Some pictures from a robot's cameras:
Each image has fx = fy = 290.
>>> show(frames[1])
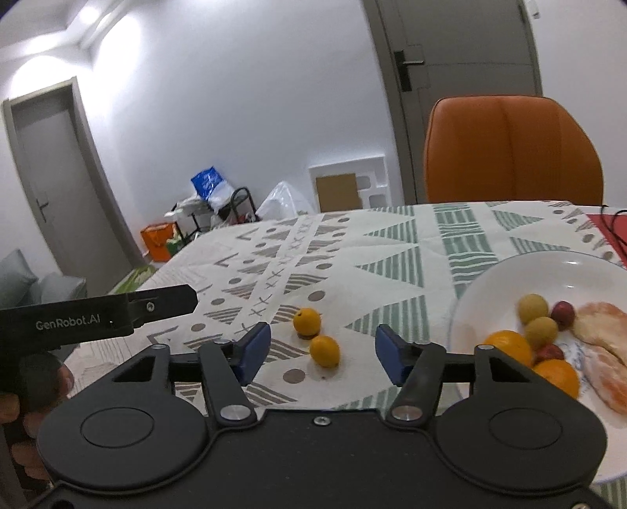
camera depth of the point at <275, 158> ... 175.1 cm.
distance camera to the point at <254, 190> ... 191.8 cm.
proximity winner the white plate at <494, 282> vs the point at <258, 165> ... The white plate at <494, 282>.
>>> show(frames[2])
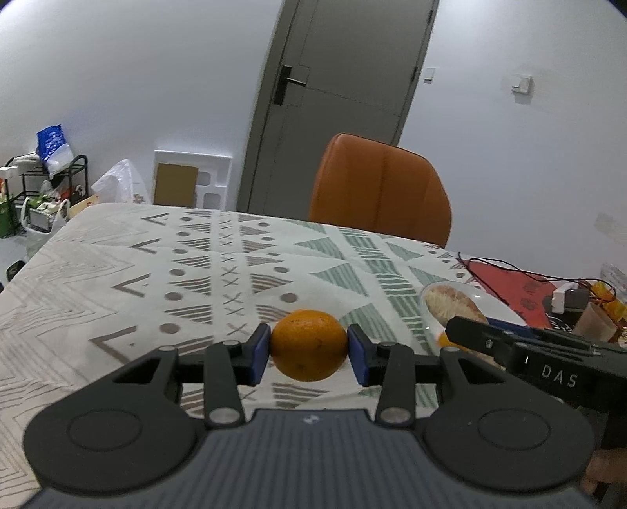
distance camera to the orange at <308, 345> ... 12.2 cm.
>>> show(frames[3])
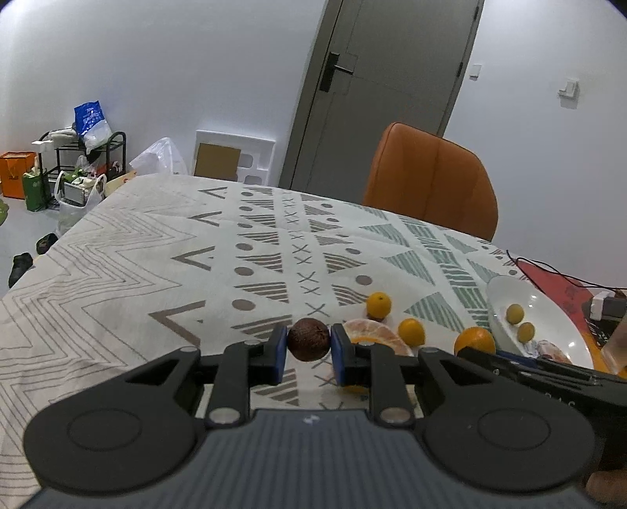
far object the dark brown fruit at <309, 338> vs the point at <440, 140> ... The point at <440, 140>.
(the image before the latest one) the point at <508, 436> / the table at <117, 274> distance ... 35.0 cm.
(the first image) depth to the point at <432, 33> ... 108.9 cm.
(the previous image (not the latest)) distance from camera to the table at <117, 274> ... 27.7 cm.
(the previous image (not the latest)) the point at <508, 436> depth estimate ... 4.4 cm.
